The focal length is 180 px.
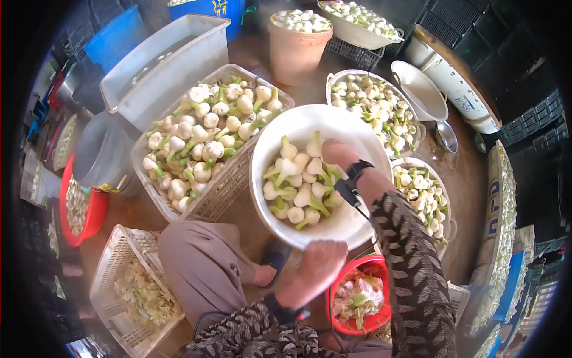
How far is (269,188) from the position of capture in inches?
22.83

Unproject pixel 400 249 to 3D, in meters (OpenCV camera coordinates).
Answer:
(0.149, 0.091, 0.216)

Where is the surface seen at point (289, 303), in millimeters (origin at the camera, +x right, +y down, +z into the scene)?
(-12, 215, 281)

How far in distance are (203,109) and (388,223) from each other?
1.786ft

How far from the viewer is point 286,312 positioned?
0.922 feet

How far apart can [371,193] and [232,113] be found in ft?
1.469

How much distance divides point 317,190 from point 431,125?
1.074 m

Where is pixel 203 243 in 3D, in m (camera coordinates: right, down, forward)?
(-0.170, 0.107, 0.295)

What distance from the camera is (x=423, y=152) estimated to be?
0.953 metres

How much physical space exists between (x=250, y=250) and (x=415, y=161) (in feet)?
2.716

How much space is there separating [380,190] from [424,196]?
20.33 inches

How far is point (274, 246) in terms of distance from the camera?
65.4 cm

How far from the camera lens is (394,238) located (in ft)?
0.783

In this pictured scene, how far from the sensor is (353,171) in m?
0.349

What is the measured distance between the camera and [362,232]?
0.393 m

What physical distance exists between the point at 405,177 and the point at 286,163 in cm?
50.8

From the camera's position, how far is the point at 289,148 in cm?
53.2

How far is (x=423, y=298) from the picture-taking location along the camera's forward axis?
0.141m
